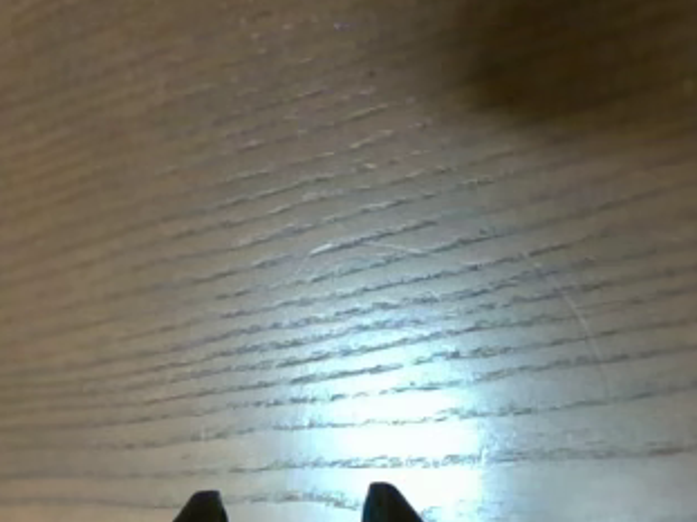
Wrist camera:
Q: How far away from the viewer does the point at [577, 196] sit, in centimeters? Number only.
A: 15.4
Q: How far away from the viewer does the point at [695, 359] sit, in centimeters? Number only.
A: 15.8
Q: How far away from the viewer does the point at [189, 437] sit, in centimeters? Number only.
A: 19.4
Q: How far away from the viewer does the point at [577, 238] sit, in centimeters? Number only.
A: 15.7
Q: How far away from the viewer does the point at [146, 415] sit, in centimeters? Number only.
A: 19.5
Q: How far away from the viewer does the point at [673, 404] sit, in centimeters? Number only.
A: 16.2
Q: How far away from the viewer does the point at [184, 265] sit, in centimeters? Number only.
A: 17.9
